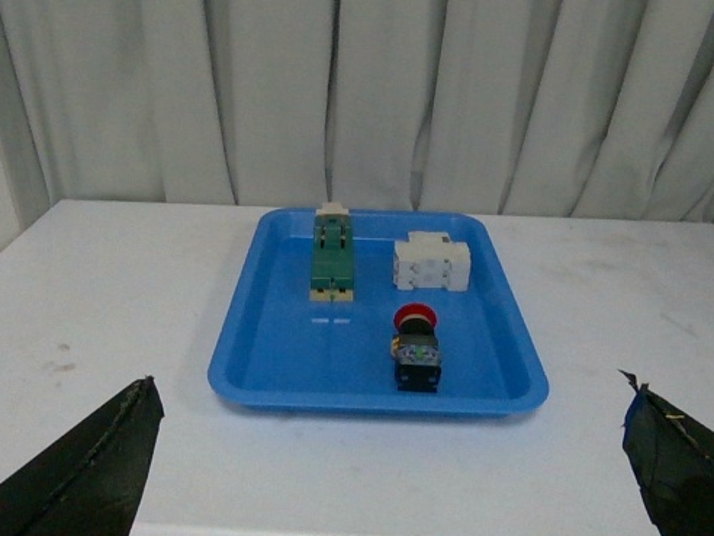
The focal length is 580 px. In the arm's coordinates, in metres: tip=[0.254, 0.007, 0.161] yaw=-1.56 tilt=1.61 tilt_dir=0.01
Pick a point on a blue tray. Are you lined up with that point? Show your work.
Blue tray: at (290, 352)
Going straight down, the gripper lands: below the image
Gap right in the image ≈ -0.040 m
Gap up in the image ≈ 0.335 m
Image right, in the arm's axes = (cos(yaw), sin(yaw)) = (cos(-1.56), sin(-1.56)) = (0.011, -1.000)
Image up, in the arm's axes = (-sin(yaw), cos(yaw)) = (1.000, 0.011)
Move = gap right × image right + gap up × image up = -0.040 × (0.011, -1.000) + 0.335 × (1.000, 0.011) = (0.335, 0.044) m
New position = tip + move = (0.254, 0.007) + (0.335, 0.044) = (0.589, 0.051) m
Length of the move = √(0.335² + 0.044²) = 0.338 m
Lined up (within 0.02 m)? 0.338 ≥ 0.02, so no
